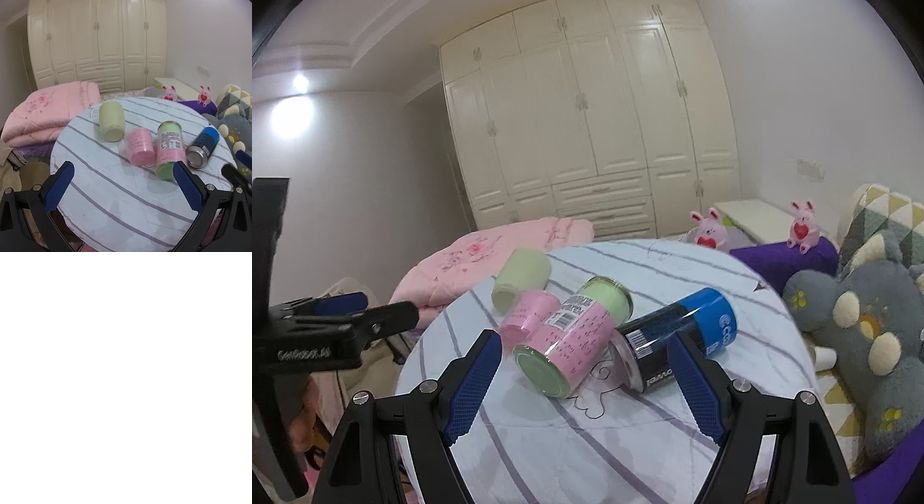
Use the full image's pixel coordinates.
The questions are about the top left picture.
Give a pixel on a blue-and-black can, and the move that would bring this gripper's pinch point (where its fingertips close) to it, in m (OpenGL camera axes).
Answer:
(202, 147), offset (0.170, -0.009, -0.090)

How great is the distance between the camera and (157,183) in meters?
0.224

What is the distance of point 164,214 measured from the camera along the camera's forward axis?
0.166 m

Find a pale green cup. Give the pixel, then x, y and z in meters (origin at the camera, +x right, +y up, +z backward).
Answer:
(111, 121), at (-0.037, 0.012, -0.306)

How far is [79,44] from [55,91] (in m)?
0.946

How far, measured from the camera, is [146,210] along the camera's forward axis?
178 millimetres

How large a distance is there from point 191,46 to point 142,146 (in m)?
1.682

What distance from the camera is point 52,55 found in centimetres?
142.6

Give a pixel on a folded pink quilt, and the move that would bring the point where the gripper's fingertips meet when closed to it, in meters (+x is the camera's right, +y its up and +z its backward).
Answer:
[51, 110], offset (-0.578, 0.160, -0.676)

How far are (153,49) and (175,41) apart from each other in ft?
1.431

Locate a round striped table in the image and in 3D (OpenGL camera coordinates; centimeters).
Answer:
(117, 193), at (-1.6, -13.3, -20.7)

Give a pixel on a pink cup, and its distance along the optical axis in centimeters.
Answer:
(140,145), 24.5 centimeters

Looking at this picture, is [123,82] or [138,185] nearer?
[138,185]

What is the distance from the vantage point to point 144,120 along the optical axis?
1.319ft

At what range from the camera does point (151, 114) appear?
43.6cm

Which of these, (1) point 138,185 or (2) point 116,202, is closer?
(2) point 116,202

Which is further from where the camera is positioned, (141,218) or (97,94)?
(97,94)

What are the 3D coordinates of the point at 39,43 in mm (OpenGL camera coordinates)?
(-1393, 1357, -1218)

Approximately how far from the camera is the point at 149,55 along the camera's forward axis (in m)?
1.797

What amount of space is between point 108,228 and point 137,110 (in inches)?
15.58

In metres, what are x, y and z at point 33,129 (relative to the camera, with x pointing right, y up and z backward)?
(-0.692, -0.023, -0.703)

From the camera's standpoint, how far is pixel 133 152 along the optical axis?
24.2 centimetres
